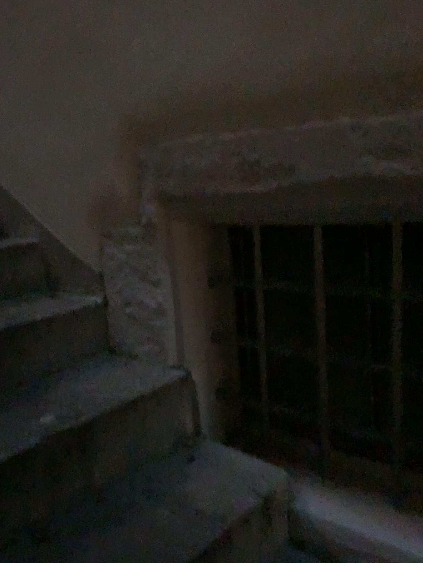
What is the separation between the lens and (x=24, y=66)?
163 centimetres

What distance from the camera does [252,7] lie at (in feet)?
3.28

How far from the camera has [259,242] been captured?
1260 mm

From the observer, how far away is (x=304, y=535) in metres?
1.18

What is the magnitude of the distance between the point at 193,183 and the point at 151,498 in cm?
72

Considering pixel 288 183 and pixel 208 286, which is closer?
pixel 288 183

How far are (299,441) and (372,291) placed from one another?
48 cm

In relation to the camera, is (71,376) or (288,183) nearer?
(288,183)

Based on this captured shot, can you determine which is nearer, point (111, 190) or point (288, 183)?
point (288, 183)

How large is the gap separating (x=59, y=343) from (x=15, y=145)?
2.53 feet

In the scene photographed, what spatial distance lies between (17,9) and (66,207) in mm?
666

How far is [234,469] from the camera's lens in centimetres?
119

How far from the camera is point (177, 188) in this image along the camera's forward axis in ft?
4.10

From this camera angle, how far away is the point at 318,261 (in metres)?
1.13

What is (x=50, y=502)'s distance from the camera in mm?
1080

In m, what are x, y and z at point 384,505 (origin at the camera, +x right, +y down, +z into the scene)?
(0.38, 0.49, 1.12)

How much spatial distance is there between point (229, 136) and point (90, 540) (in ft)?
2.87

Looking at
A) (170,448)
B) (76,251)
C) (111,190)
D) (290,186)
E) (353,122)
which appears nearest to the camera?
(353,122)

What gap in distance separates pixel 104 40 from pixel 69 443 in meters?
1.02

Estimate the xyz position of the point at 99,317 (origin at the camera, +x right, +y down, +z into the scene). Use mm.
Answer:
(-340, 109, 1544)

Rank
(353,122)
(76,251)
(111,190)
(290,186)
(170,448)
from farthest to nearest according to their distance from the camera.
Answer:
(76,251) → (111,190) → (170,448) → (290,186) → (353,122)

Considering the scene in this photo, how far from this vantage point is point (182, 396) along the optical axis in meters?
1.39

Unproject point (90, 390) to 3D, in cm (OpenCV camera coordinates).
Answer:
(-29, 26, 122)
